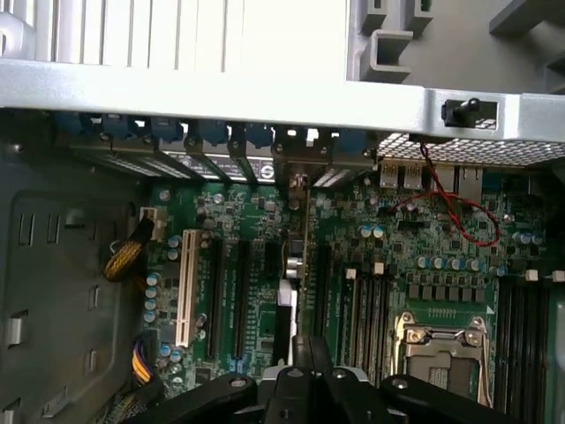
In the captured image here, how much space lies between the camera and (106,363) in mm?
228

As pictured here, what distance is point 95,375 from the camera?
0.216 meters

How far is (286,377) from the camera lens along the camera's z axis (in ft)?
0.347

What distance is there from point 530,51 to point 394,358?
276 millimetres

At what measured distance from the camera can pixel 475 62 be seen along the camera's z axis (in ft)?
0.939

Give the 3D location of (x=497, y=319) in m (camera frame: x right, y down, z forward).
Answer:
(0.169, 0.081, 0.269)

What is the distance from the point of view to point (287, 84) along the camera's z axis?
120mm

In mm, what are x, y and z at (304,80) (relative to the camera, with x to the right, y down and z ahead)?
(8, -47, 120)

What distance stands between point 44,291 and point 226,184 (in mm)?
141

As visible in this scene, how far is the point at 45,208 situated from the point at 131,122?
59mm

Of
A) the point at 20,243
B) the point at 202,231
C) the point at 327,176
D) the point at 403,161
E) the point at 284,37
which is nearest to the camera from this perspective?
the point at 20,243

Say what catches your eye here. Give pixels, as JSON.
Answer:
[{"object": "gpu", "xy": [290, 304]}]

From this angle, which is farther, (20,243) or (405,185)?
(405,185)

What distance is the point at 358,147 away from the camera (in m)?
0.153

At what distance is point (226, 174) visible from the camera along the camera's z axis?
0.780 feet

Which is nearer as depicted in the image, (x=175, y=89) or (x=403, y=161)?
(x=175, y=89)

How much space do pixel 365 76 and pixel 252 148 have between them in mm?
146

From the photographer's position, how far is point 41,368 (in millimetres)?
164
